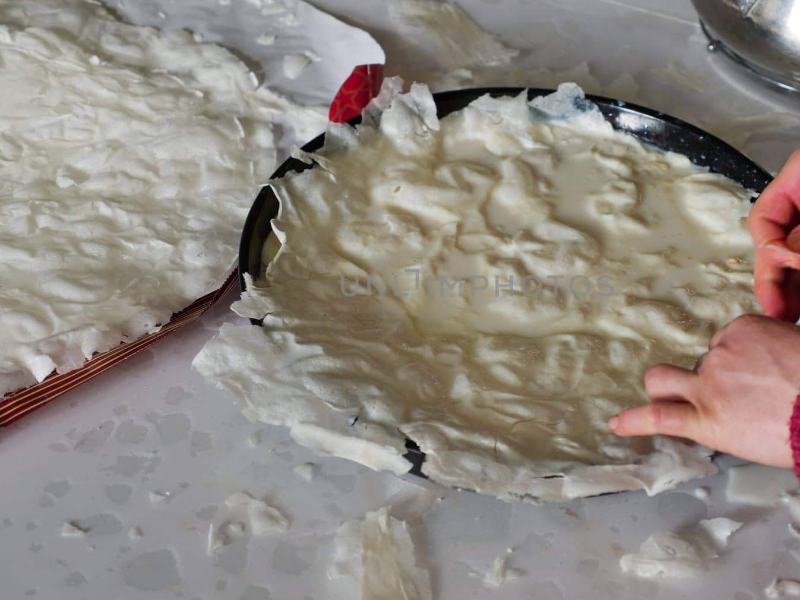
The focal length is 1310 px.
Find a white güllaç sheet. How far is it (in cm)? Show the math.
Position in the image: (487, 343)
Endpoints: (202, 351), (749, 264)
Apparent size = √((749 - 202)² + (351 - 264)²) = 554 px
True size ≈ 32.1 cm
Depth = focal length × true size / apparent size = 1310 × 32.1 / 554 = 75.9 cm
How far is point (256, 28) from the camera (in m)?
1.037
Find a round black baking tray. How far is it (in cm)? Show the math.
Position in the image: (613, 110)
Endpoints: (247, 220), (755, 163)
Apparent size = √((755 - 247)² + (220 - 163)²) = 511 px
True size ≈ 32.7 cm
Depth = focal length × true size / apparent size = 1310 × 32.7 / 511 = 83.8 cm
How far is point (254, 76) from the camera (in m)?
0.957
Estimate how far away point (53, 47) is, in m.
0.954
